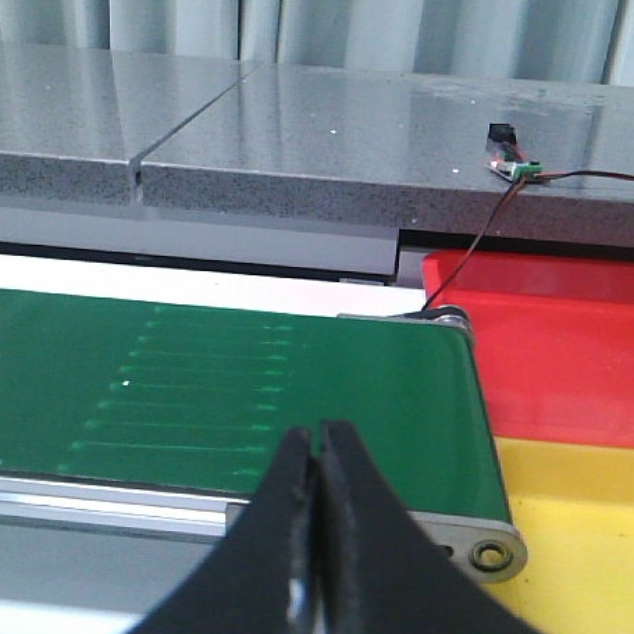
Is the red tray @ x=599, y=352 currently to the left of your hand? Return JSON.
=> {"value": false}
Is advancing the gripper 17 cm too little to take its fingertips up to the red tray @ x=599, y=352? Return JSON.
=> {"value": true}
